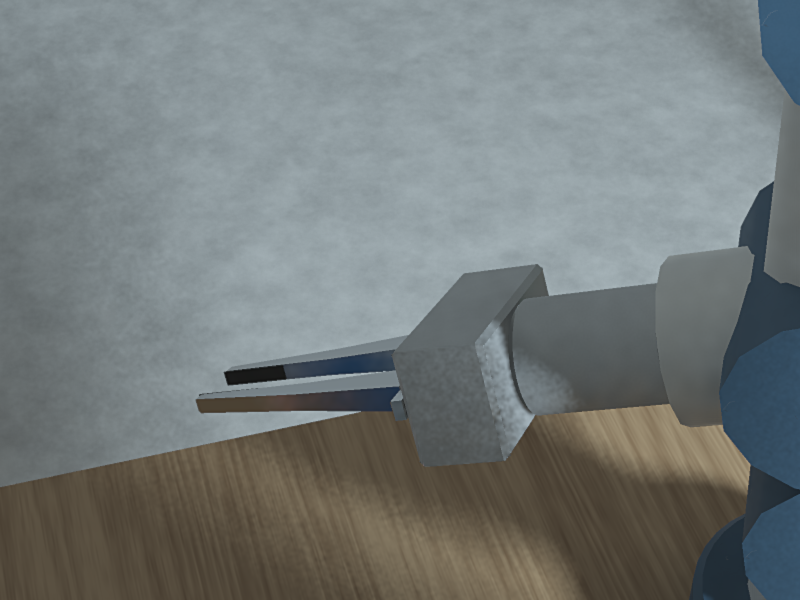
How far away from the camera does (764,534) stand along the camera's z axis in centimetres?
69.1

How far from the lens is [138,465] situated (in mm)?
894

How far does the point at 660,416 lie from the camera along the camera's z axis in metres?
0.921

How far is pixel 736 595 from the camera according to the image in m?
0.787

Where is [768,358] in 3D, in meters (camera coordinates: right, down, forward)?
(0.139, 0.022, 0.621)

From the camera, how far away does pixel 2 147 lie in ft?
8.384

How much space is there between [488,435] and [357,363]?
10.4cm

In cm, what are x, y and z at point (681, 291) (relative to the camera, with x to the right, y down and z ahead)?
(11.3, -0.3, 66.5)

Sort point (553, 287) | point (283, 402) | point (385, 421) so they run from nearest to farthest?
1. point (283, 402)
2. point (385, 421)
3. point (553, 287)

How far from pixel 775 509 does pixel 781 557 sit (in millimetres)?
30

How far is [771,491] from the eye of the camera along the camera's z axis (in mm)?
687

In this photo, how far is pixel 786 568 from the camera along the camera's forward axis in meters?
0.702

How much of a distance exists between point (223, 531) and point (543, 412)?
8.90 inches

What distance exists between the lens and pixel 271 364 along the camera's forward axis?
2.596 ft

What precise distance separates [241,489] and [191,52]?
1951 millimetres

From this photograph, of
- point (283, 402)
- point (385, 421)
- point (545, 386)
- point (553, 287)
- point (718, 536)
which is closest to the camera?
point (545, 386)

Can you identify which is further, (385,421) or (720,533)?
(385,421)

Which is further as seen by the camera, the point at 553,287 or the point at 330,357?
the point at 553,287

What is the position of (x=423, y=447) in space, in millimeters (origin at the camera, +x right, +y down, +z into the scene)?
(10, 63, 703)

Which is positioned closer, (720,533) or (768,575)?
(768,575)

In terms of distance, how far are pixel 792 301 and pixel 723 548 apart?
0.734ft

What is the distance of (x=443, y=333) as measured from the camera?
27.44 inches

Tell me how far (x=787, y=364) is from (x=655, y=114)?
2.040 m
